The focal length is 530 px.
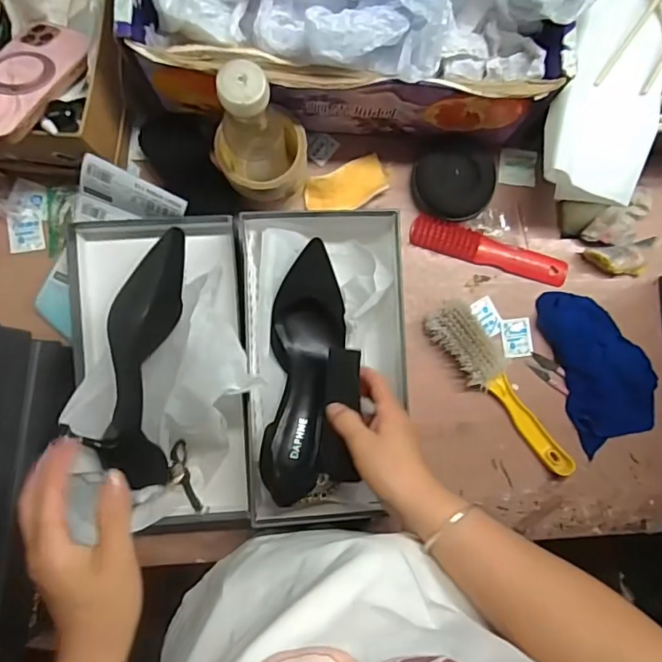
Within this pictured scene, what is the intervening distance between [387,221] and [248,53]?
0.679ft

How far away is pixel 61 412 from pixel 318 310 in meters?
0.264

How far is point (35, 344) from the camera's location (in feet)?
1.618

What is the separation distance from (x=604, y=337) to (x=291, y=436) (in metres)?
0.366

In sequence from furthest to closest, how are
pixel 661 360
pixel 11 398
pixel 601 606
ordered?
pixel 661 360
pixel 11 398
pixel 601 606

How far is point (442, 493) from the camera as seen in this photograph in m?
0.416

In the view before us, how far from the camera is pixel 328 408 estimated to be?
479 mm

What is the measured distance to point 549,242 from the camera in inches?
23.96

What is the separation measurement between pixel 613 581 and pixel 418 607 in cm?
72.9

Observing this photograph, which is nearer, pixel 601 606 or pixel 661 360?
pixel 601 606

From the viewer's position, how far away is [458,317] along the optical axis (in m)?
0.569

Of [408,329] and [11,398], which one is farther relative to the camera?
[408,329]

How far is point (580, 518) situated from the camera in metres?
0.583

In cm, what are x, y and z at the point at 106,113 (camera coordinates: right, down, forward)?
(-21.1, -20.6, 52.1)

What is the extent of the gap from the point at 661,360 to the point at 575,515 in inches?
8.21

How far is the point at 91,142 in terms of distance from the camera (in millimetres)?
508

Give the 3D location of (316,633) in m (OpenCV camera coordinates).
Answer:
(-0.008, 0.178, 0.309)

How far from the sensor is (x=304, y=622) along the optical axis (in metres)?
0.316

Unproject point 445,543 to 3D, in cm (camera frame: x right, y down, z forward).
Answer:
(8.9, 16.2, 39.6)

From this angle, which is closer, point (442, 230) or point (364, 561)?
point (364, 561)

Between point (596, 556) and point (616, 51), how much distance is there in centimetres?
78.5

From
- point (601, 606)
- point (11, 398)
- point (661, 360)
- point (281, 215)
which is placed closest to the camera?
point (601, 606)

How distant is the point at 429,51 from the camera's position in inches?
18.00
